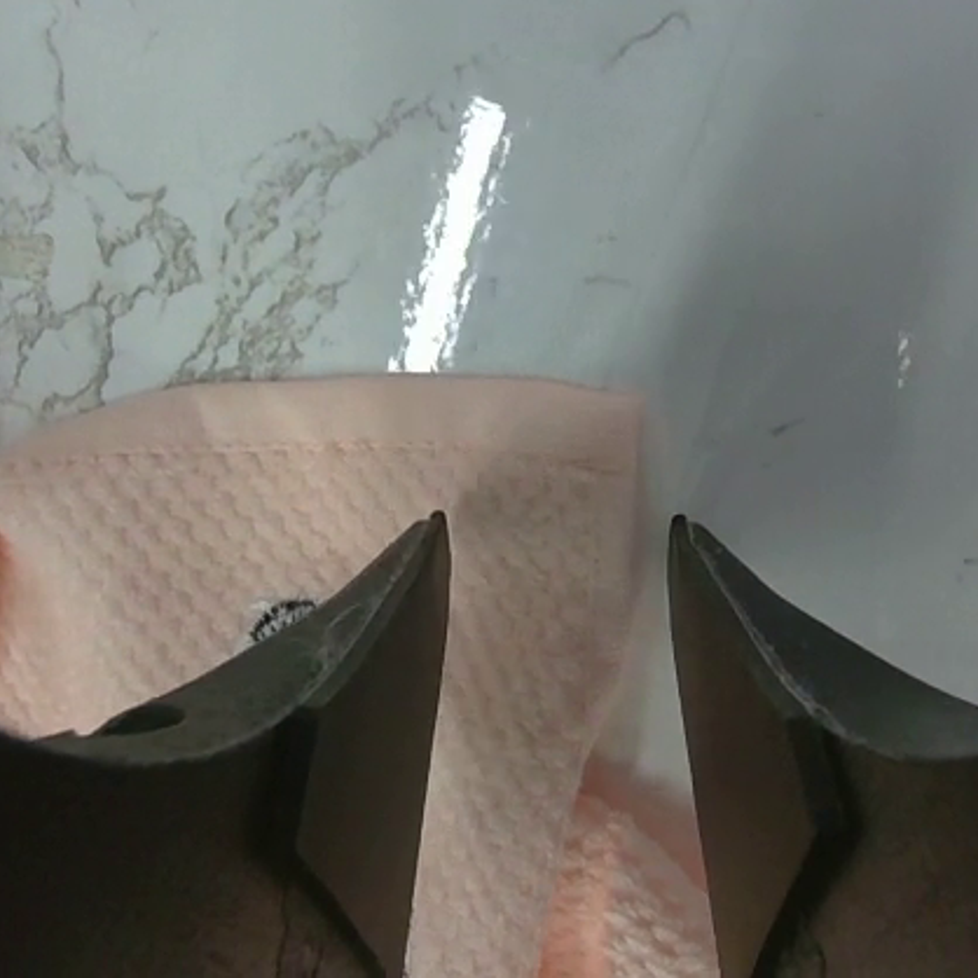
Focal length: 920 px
lateral correction for the pink towel @ <115, 551> (centimetres): 8 to the left
the pink towel @ <115, 551> camera range (centimetres): 16
